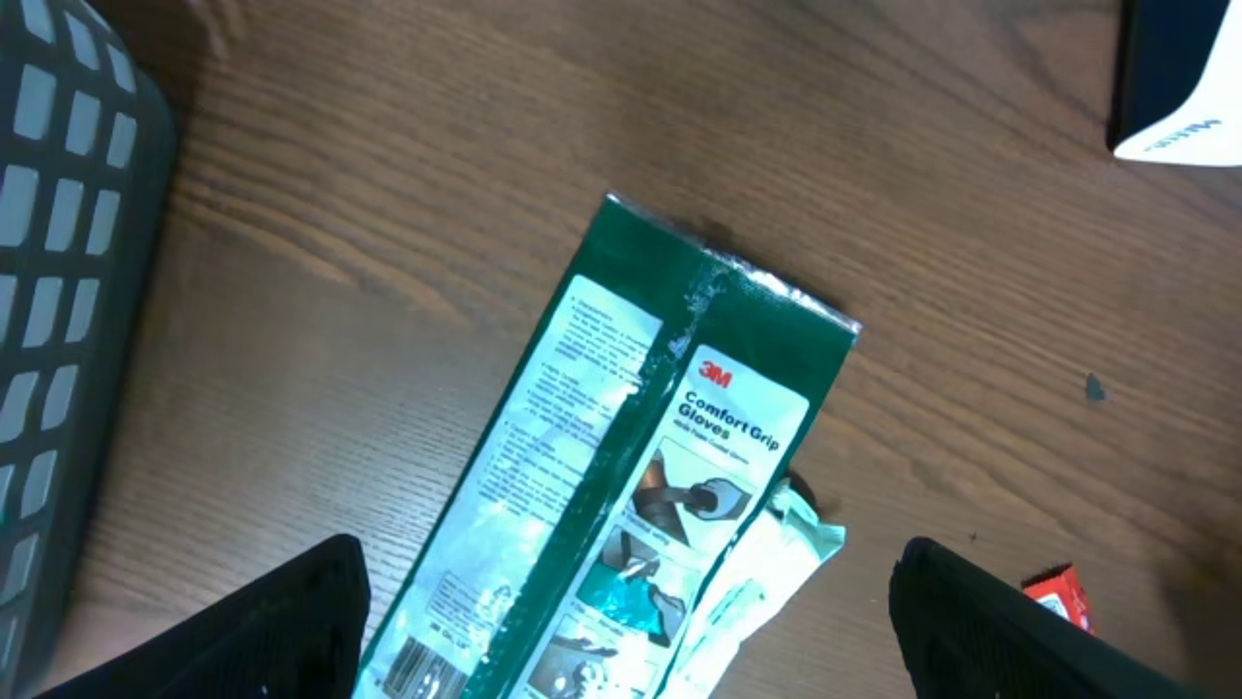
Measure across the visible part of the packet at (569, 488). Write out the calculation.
Actual span ~ 12.9 cm
Endpoints: (480, 441), (716, 567)
Span in the image = sqrt((716 - 480)**2 + (567 - 441)**2) = 268 px
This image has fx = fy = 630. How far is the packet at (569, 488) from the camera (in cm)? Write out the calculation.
Distance from the camera = focal length * actual span / span in the image = 630 * 12.9 / 268 = 30.3 cm
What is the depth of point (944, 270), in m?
0.331
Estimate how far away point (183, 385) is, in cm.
30.7
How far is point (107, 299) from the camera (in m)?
0.272
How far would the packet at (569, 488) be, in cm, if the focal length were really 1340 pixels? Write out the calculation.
Distance from the camera = focal length * actual span / span in the image = 1340 * 12.9 / 268 = 64.5 cm
